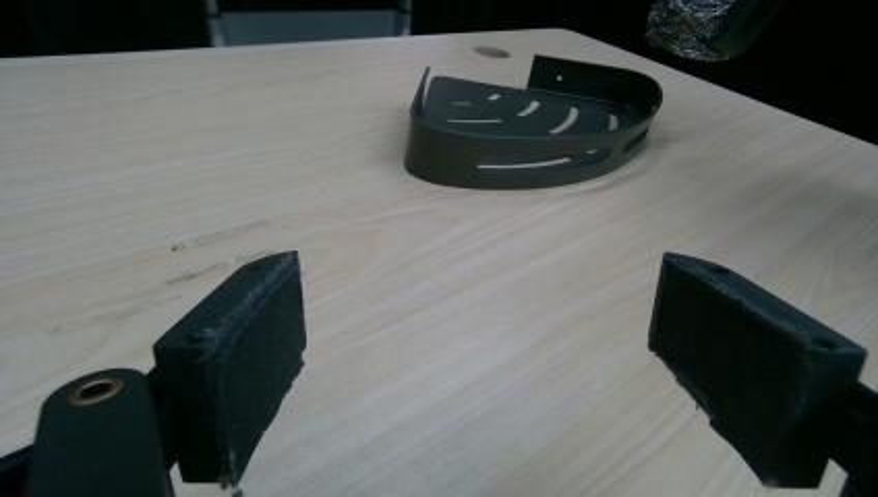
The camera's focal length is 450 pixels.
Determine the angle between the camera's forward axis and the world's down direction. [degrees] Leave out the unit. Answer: 50
